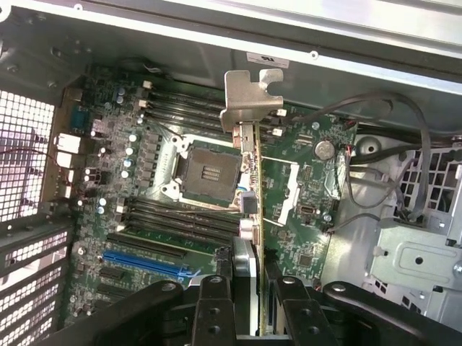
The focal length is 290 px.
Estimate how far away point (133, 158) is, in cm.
31.7
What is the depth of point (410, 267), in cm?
22.9
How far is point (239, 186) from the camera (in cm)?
30.9
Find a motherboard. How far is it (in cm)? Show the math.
Pixel: (164, 189)
Edge pixels: (71, 195), (335, 211)
Span in pixels = √((335 - 71)² + (211 - 195)²) = 264 px
True span ≈ 29.2 cm
Distance from the camera = focal length · true span / span in pixels = 290 · 29.2 / 264 = 32.1 cm
